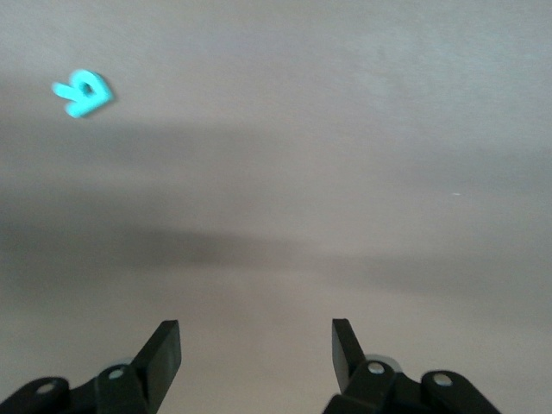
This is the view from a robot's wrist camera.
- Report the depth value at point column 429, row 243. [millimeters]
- 271 mm from the camera.
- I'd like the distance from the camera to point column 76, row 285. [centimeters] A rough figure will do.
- 30 cm from the camera.
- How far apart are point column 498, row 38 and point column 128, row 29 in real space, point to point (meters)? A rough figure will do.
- 0.25 m
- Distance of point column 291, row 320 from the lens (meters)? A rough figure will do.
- It's 0.30 m away.
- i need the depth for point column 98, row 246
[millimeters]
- It's roughly 285 mm from the lens.
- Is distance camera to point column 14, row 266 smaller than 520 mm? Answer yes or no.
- yes
